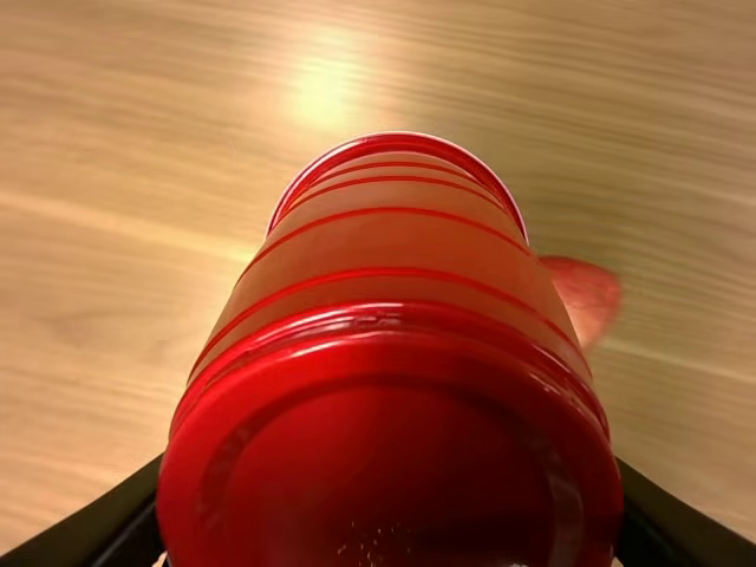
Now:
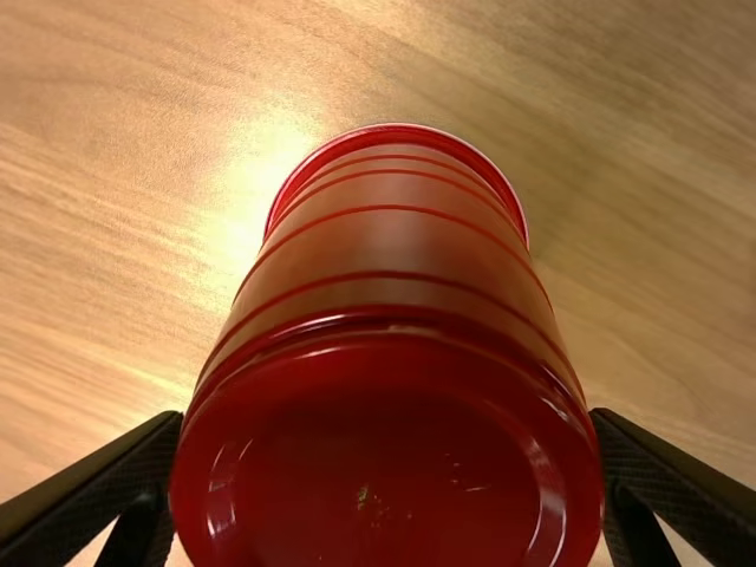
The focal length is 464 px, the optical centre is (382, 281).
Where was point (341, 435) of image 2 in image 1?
moved
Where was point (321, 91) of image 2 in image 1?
[210, 298]
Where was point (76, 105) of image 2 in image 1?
[86, 330]
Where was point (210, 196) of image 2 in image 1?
[160, 364]
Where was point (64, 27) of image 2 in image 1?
[81, 294]
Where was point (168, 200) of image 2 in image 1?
[137, 370]
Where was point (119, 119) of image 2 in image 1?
[109, 333]
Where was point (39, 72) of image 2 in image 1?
[68, 318]
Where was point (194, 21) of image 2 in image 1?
[144, 279]
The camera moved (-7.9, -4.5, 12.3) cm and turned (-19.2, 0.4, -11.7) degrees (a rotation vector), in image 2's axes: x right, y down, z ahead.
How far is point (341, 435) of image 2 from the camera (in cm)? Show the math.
In image 1: it moved, so can't triangulate
Depth ~ 6.7 cm
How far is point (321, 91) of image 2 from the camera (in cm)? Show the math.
In image 1: (210, 298)
Lens distortion: small
Corrected for the turn = (210, 298) rotated by (19.2, -0.4, 11.7) degrees = (213, 100)
Shift in x = 213 - 321 = -108 px
Pixels from centre = 213 - 382 = -169 px
Depth = (focal length * move right - pixels from centre * move ahead) / shift = (464 * (-7.9) - (-169) * 12.3) / (-108) = (-3665.6 - (-2078.7)) / (-108) = -1586.9 / (-108) = 14.7 cm
